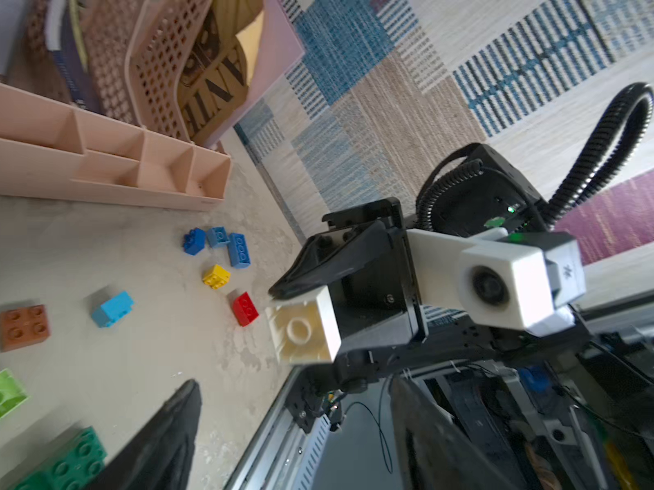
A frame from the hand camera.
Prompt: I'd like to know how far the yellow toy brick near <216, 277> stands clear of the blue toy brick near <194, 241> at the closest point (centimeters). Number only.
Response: 3

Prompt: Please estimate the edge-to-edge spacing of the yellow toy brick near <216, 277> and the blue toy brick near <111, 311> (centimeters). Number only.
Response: 13

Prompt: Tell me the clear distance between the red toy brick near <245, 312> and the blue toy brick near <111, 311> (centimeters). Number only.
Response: 17

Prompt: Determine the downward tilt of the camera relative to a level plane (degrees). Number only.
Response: 24

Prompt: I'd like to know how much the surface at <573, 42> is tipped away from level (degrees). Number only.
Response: 87

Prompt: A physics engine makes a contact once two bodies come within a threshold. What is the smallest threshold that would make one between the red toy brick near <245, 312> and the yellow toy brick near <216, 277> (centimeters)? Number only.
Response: 3

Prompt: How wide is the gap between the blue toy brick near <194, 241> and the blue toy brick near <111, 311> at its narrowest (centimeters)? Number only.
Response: 13

